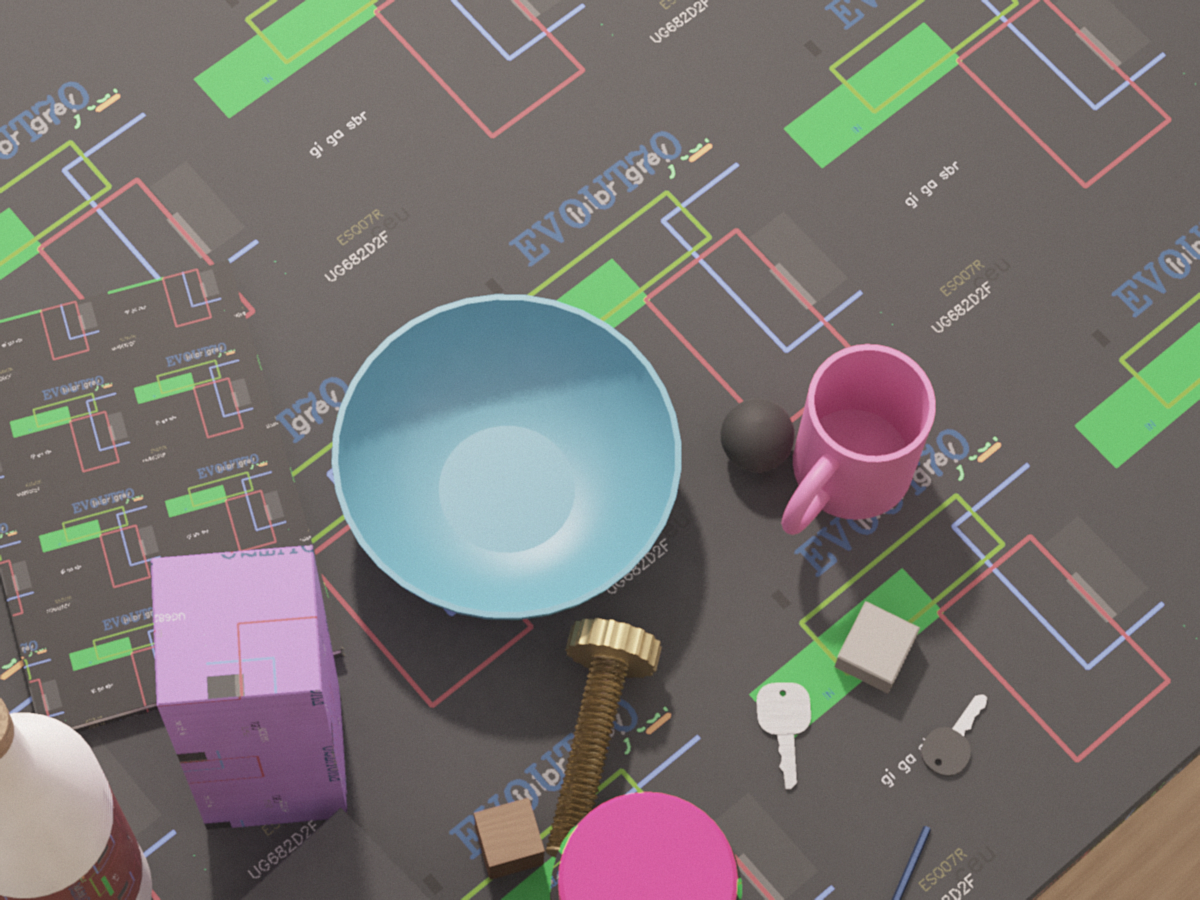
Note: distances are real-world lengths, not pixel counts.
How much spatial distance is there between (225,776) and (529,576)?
0.712 feet

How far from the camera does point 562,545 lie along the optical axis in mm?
1488

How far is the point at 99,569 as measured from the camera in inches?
57.77

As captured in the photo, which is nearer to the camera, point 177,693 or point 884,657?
point 177,693

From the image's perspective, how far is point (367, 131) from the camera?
1.584m

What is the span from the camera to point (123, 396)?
4.937 feet

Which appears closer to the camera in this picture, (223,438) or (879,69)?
(223,438)

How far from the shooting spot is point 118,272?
60.86 inches

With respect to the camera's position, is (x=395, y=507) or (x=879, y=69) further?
(x=879, y=69)

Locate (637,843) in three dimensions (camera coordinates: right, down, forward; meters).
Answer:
(0.017, 0.182, 1.293)

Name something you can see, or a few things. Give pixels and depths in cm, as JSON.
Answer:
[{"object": "mug", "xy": [862, 420], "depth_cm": 152.1}, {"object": "box", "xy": [249, 685], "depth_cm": 123.1}]

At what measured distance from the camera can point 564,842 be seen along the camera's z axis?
1312 millimetres

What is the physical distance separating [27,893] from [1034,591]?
0.557m

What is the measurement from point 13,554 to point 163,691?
0.893 feet

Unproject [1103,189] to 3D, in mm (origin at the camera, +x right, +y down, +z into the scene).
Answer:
(285, -148, 1584)

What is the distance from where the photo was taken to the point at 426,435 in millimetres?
1506

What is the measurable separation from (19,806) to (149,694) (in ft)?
0.815

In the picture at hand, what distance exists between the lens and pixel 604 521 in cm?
148.8
